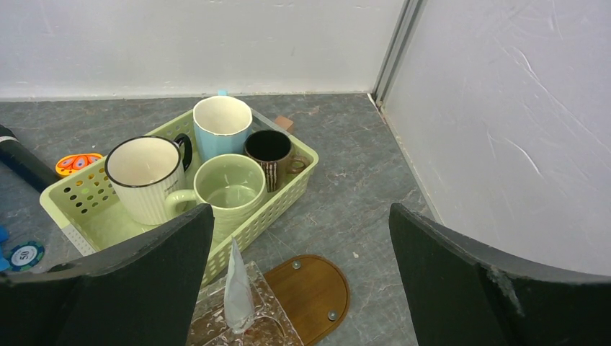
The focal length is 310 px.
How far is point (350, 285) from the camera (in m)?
0.424
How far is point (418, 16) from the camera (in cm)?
58.0
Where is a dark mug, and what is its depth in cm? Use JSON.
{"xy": [270, 151], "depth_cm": 46.7}
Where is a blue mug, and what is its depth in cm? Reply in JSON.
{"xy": [223, 122], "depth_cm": 45.9}
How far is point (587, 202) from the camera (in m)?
0.324
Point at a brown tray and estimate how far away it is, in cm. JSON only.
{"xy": [310, 292], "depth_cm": 38.6}
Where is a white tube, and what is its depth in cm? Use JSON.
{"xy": [237, 289], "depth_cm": 25.8}
